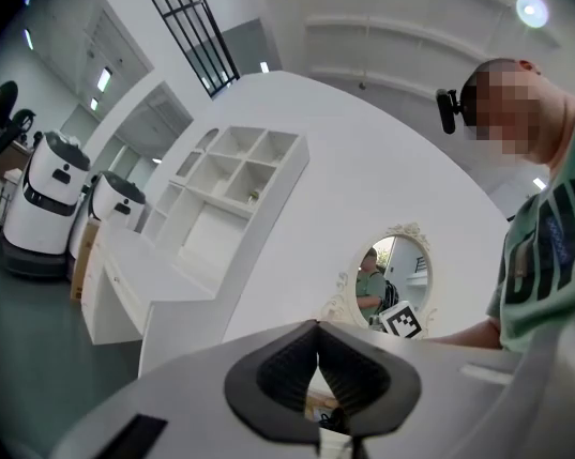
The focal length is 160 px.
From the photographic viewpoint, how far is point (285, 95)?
1721 millimetres

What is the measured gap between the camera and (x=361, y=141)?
119.9 cm

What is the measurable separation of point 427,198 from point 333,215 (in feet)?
2.342

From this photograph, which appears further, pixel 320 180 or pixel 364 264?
pixel 320 180

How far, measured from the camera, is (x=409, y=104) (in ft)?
10.449

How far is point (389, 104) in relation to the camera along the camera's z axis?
11.668 ft

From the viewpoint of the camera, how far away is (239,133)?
1.294 metres

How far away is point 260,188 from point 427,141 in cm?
154.1

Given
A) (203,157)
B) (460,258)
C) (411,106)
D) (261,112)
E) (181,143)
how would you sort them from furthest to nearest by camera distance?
(411,106) → (181,143) → (261,112) → (203,157) → (460,258)

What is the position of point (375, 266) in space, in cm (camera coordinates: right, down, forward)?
(51.6, 22.0, 85.2)

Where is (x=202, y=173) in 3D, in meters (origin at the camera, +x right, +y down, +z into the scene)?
(-0.689, -0.452, 1.245)

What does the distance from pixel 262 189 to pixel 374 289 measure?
103.8 centimetres

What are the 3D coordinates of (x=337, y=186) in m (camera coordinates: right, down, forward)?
(0.354, -0.312, 1.108)

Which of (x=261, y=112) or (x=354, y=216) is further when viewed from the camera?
(x=261, y=112)

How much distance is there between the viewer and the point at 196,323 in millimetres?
695

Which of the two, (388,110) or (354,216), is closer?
(354,216)

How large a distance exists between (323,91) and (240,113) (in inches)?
40.74

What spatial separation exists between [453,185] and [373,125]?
879 millimetres

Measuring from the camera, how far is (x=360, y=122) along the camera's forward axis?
4.213 ft

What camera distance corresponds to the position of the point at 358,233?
955mm

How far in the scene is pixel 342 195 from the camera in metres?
1.077

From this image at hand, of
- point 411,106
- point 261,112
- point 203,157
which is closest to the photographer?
point 203,157

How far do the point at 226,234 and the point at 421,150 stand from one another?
5.747ft
